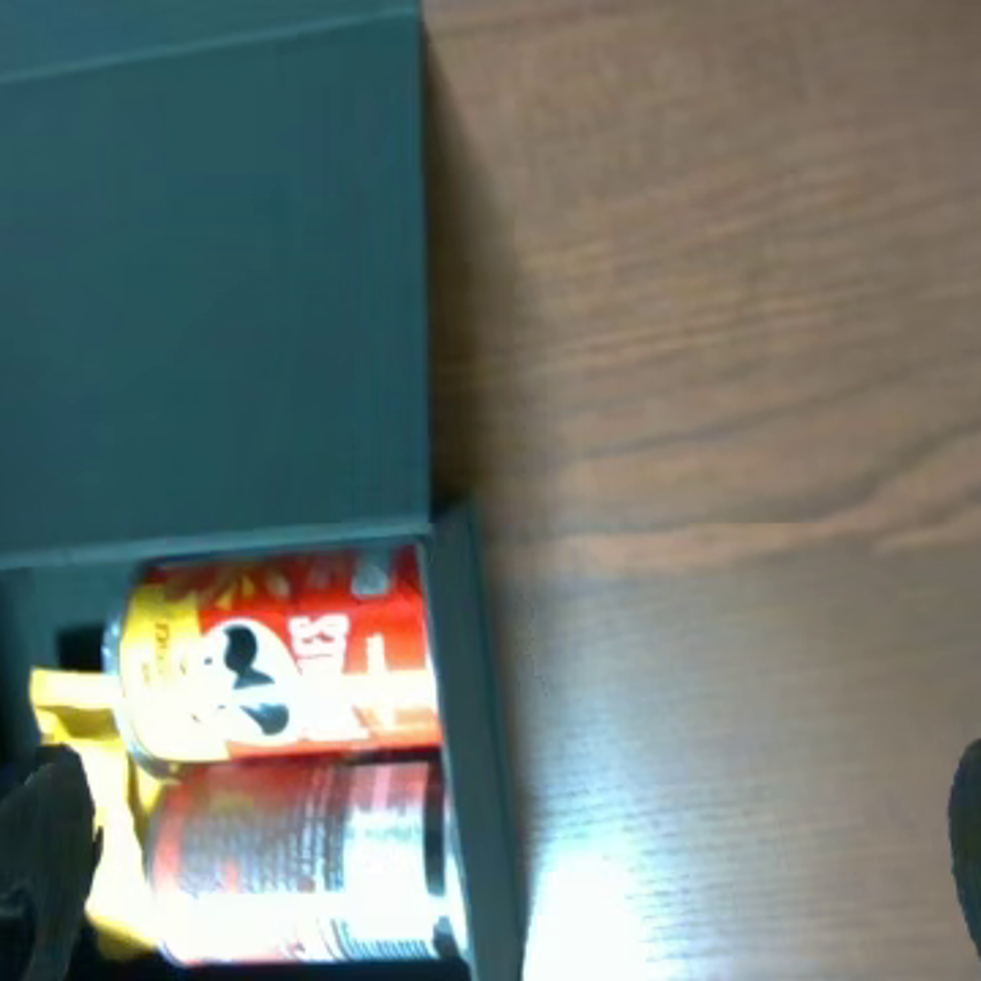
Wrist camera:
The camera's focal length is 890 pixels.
If the gripper ignored the item closer to the image's bottom edge, which of the metal-ended can at (262,649) or the lid at (123,385) would it pick?
the lid
Placing a thin print of this photo face up on a lightbox and looking down, which side would the lid at (123,385) appear on: left or right?
left
